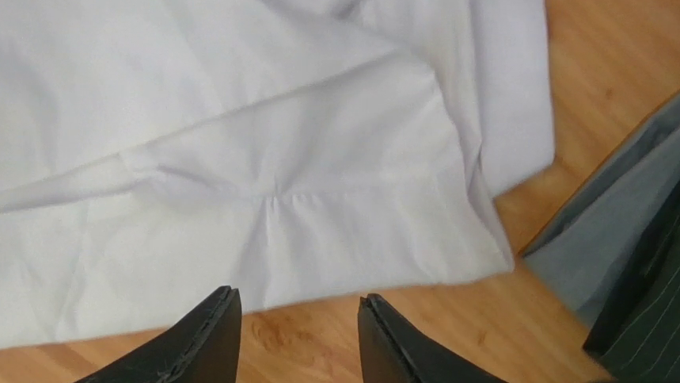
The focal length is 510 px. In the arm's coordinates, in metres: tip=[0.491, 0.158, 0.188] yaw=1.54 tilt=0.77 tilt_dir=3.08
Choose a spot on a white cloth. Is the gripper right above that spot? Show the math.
White cloth: pixel (115, 133)
Where the gripper would land: (295, 238)
Gap right in the image ≈ -0.110 m
Gap up in the image ≈ 0.066 m
Image right, in the arm's axes = (cos(yaw), sin(yaw)) = (cos(1.54), sin(1.54)) = (0.031, 1.000)
Image up, in the arm's axes = (-sin(yaw), cos(yaw)) = (-1.000, 0.031)
Move = gap right × image right + gap up × image up = -0.110 × (0.031, 1.000) + 0.066 × (-1.000, 0.031) = (-0.069, -0.108) m
Target = tip + move = (0.491, 0.158) + (-0.069, -0.108) = (0.422, 0.050) m
Distance to move = √((-0.069)² + (-0.108)²) = 0.128 m
Lined up (within 0.02 m)? 0.128 ≥ 0.02, so no
